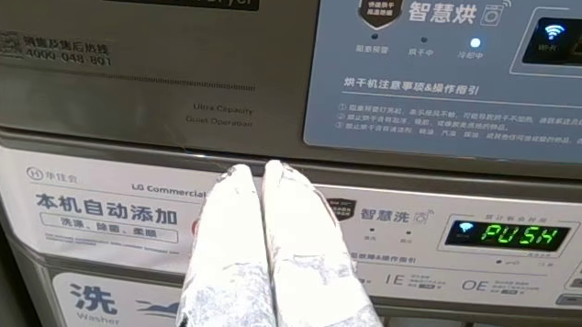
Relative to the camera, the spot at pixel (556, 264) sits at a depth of 41 centimetres.
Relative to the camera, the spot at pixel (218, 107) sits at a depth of 32 centimetres.
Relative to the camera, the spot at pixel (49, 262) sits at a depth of 43 centimetres.
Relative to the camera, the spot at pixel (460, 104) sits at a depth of 32 centimetres.
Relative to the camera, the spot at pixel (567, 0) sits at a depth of 28 centimetres.
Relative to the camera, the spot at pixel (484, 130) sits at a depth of 33 centimetres.
